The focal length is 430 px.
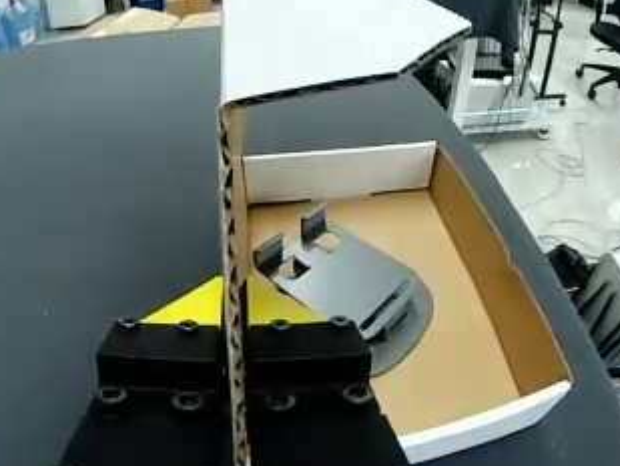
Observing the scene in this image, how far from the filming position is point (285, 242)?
0.890 feet

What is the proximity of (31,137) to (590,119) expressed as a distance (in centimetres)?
259.8

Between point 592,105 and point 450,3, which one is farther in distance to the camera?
point 592,105

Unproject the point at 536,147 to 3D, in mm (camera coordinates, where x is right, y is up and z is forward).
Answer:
(1092, 332, 1792)

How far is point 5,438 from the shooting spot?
0.154 metres

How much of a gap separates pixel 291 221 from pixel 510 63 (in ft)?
4.394

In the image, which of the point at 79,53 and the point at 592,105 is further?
the point at 592,105

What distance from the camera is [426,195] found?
0.290 m

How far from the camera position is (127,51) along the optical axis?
53.9cm

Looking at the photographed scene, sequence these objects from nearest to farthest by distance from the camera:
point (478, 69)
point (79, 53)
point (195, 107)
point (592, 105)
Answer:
1. point (195, 107)
2. point (79, 53)
3. point (478, 69)
4. point (592, 105)

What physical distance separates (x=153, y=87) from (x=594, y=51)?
158.43 inches

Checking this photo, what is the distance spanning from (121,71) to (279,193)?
0.339 m

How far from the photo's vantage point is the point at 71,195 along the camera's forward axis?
0.968 feet

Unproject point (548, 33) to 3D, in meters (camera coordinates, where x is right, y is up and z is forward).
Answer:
(1.336, 0.947, 1.836)

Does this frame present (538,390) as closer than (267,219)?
Yes

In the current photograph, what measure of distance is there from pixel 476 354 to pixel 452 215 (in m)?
0.088

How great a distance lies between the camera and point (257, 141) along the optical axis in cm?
35.9

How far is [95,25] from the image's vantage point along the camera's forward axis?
3179 millimetres

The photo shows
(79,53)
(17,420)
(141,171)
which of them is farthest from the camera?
(79,53)

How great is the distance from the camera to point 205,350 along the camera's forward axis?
8.0cm

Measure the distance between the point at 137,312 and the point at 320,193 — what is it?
14.6cm

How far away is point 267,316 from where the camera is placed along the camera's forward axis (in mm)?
98

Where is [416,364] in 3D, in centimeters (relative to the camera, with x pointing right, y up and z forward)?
(5.6, -6.9, 20.8)
